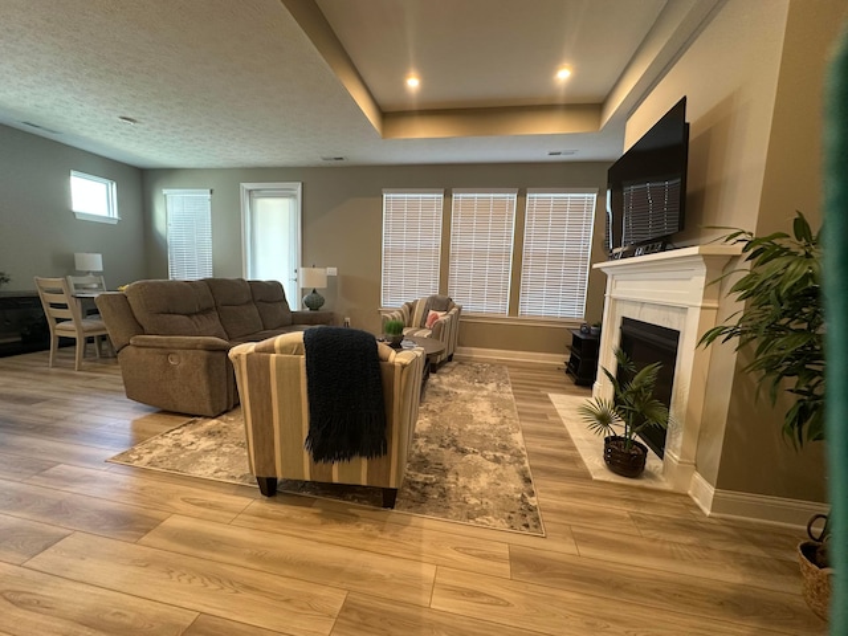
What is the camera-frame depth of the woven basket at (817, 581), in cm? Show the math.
Edge pixels: (811, 540), (823, 620)
Actual size parallel to the image plane ~ 30.4 cm
Size in pixels = sqrt((823 - 811)**2 + (620 - 540)**2) = 81 px
Focal length ~ 350 px
Depth = focal length * actual size / size in pixels = 350 * 30.4 / 81 = 131.4 cm
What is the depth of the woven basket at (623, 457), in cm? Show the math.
Edge pixels: (603, 456), (647, 456)
Actual size parallel to the image plane ~ 27.5 cm
Size in pixels = 647 - 603 = 44 px
Depth = focal length * actual size / size in pixels = 350 * 27.5 / 44 = 218.8 cm
